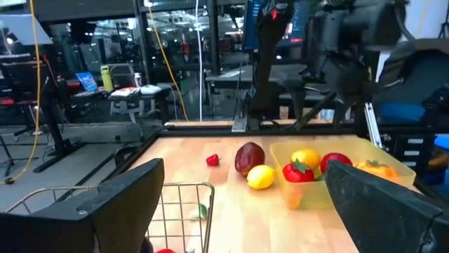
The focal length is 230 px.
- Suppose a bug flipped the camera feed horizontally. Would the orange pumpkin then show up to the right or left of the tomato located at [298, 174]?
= left
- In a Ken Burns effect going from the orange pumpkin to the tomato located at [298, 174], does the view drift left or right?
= left
